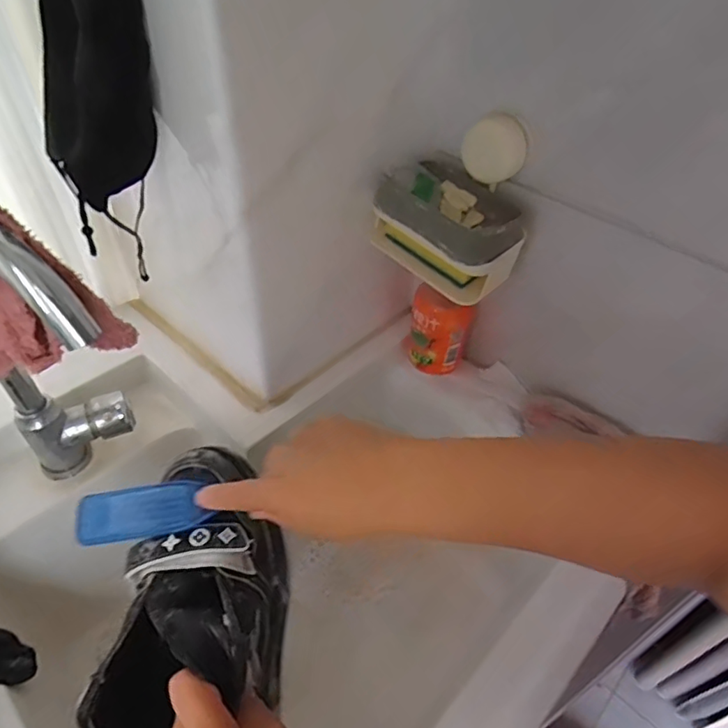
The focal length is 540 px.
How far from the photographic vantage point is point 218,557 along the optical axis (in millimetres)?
403

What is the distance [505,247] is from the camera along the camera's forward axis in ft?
1.588

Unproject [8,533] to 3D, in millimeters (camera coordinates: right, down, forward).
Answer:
(-349, 166, 534)

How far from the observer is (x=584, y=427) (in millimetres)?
562

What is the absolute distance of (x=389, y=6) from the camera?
41.5 cm

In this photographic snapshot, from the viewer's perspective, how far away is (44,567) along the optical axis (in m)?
0.547

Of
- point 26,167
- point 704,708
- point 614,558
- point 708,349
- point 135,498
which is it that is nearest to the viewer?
point 614,558

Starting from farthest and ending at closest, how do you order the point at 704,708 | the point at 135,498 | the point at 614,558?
the point at 704,708
the point at 135,498
the point at 614,558

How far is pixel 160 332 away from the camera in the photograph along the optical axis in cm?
65.4

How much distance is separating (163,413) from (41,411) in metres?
0.127

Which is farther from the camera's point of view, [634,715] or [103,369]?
[634,715]

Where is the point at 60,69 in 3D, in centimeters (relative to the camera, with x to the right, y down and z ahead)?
(-21.5, -20.9, 38.6)

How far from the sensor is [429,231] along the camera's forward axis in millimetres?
469

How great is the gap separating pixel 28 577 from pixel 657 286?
650 millimetres

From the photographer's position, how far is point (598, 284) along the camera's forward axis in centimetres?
51.2

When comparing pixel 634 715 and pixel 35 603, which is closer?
pixel 35 603

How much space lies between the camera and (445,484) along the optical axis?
326 millimetres

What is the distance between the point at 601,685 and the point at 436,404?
1026 mm

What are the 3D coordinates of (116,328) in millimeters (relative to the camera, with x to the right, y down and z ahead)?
(-187, -27, 413)

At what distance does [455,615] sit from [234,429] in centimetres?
36.1

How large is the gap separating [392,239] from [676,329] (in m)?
0.273

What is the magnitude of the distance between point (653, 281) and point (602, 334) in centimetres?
8.0

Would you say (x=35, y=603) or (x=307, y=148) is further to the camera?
(x=35, y=603)
